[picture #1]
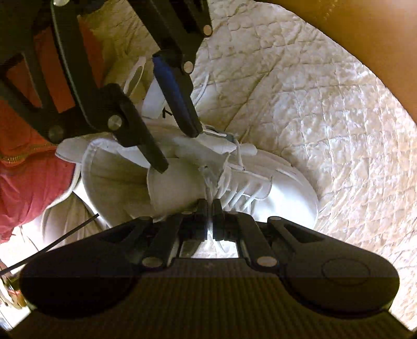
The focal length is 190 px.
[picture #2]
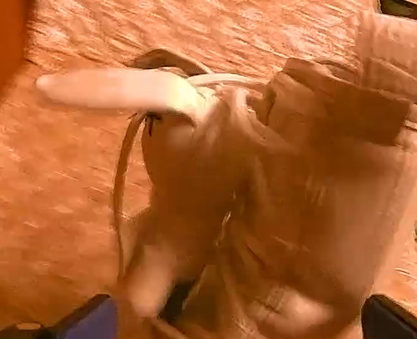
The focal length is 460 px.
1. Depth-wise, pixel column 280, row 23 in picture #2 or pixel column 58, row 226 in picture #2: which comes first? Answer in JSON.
{"answer": "pixel column 58, row 226 in picture #2"}
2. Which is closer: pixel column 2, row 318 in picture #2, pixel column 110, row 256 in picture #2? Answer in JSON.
{"answer": "pixel column 2, row 318 in picture #2"}
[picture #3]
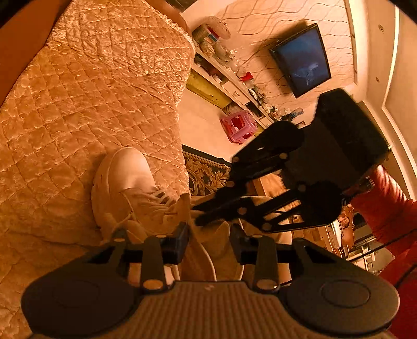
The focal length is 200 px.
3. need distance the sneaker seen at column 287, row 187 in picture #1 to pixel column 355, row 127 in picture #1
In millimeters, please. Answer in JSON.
{"answer_mm": 173}
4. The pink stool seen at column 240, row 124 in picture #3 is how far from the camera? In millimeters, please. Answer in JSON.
{"answer_mm": 1882}
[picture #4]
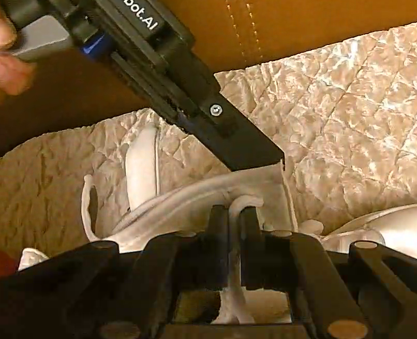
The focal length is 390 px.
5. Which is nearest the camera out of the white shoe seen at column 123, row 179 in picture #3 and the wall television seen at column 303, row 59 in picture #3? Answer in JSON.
{"answer": "white shoe"}
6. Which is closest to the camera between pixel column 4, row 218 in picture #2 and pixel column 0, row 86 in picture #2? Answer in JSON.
{"answer": "pixel column 4, row 218 in picture #2"}
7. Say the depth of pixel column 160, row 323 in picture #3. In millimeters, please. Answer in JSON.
{"answer_mm": 41}
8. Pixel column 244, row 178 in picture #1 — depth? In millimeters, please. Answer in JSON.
{"answer_mm": 216}
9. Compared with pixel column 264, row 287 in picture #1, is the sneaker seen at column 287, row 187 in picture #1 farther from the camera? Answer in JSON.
{"answer": true}
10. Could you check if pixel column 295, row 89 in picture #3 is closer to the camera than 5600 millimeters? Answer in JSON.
{"answer": true}
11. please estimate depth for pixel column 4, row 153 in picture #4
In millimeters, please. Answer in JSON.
{"answer_mm": 521}
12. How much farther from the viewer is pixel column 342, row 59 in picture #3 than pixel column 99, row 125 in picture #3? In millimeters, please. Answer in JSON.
{"answer_mm": 1526}
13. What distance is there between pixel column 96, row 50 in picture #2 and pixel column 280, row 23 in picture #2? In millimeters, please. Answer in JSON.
{"answer_mm": 265}
